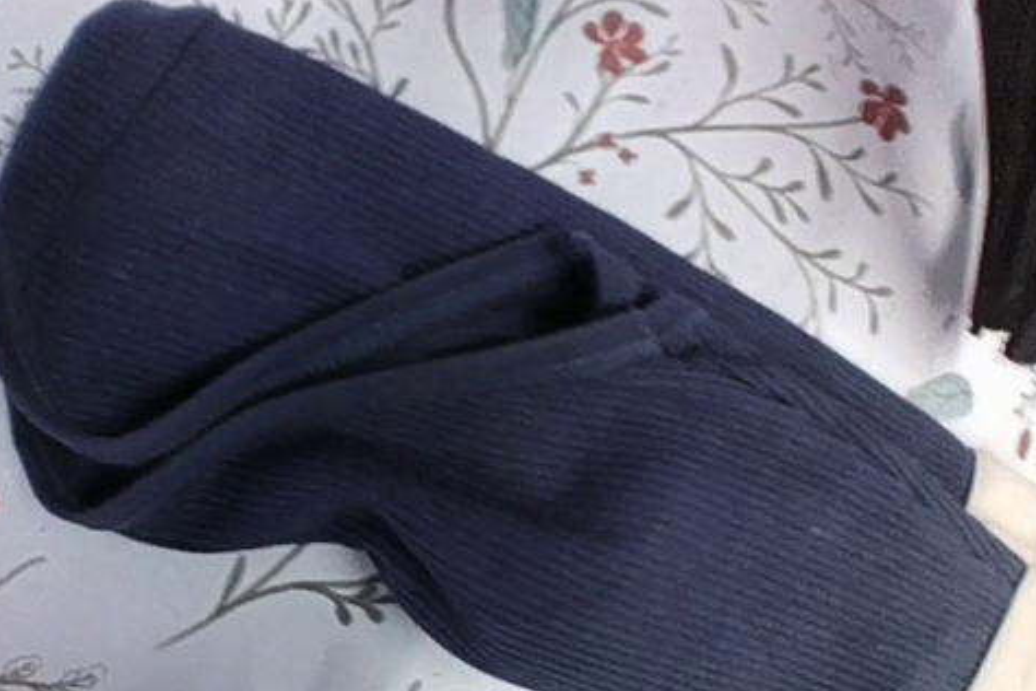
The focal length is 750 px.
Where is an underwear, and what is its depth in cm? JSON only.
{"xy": [468, 416], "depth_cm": 12.1}
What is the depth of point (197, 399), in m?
0.119
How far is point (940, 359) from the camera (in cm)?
15.5
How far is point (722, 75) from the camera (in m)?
0.149
